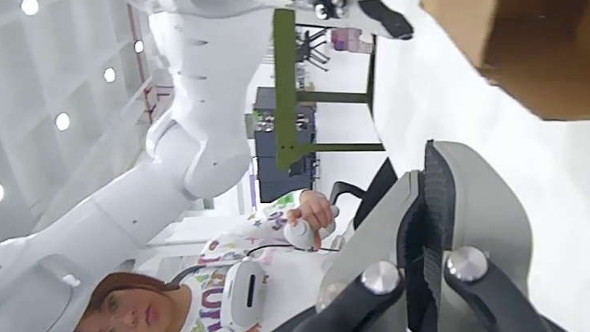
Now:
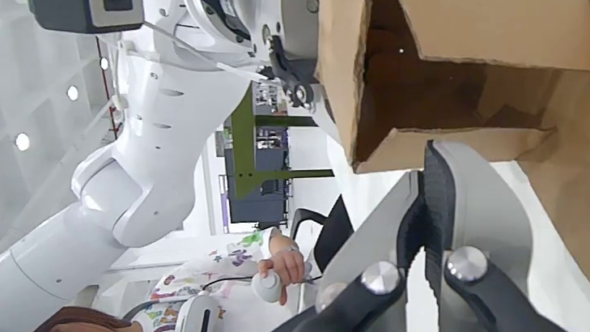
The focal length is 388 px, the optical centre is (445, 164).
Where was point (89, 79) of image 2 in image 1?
[125, 62]
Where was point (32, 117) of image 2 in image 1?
[72, 98]
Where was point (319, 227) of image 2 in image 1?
[358, 200]
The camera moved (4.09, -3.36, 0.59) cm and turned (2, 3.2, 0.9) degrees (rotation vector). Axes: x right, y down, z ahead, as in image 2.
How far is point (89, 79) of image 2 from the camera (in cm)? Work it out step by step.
Match in image 1: (125, 62)
Lens distortion: too large to triangulate
Estimated depth ≈ 498.7 cm
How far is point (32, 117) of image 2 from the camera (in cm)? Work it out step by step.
Match in image 1: (72, 98)
Lens distortion: too large to triangulate
Estimated depth ≈ 411.6 cm
